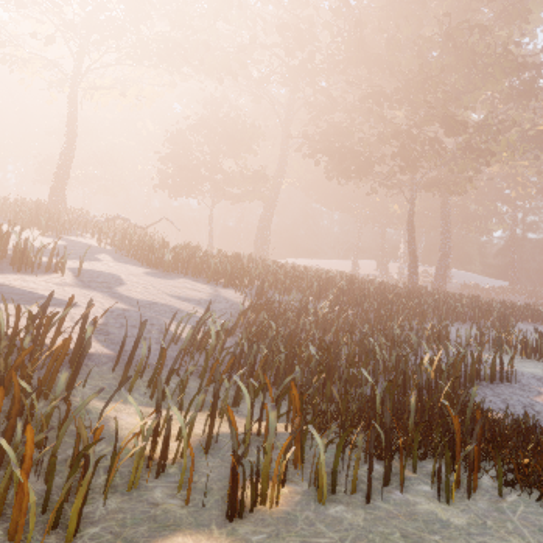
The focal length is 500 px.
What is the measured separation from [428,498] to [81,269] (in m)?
14.5

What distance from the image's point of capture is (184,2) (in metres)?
27.1

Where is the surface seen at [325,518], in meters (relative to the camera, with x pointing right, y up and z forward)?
(0.62, -2.68, 5.50)

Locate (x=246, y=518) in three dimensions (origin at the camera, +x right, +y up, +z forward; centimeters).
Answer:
(-23, -260, 543)

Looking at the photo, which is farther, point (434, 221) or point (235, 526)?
point (434, 221)

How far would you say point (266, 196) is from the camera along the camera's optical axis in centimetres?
4485

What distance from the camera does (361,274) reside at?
7510 cm

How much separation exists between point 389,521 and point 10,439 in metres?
4.30

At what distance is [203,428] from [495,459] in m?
4.20

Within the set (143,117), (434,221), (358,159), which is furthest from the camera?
(434,221)

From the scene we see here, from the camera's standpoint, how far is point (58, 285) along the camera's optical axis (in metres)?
14.1

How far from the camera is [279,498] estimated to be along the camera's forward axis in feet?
18.6

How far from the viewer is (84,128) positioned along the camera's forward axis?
185 ft

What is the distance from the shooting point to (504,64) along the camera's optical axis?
112ft

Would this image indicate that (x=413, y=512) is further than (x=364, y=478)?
No

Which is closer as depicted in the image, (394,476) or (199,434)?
(394,476)

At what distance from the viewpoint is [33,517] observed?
4.45 meters

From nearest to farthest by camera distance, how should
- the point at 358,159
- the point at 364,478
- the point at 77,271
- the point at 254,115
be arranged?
the point at 364,478 → the point at 77,271 → the point at 358,159 → the point at 254,115

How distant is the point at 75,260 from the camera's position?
19.3 meters

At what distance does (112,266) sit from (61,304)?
783cm

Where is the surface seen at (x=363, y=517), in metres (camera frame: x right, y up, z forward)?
(1.04, -2.71, 5.56)

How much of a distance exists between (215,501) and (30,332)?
134 inches

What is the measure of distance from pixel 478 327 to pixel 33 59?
32.0m
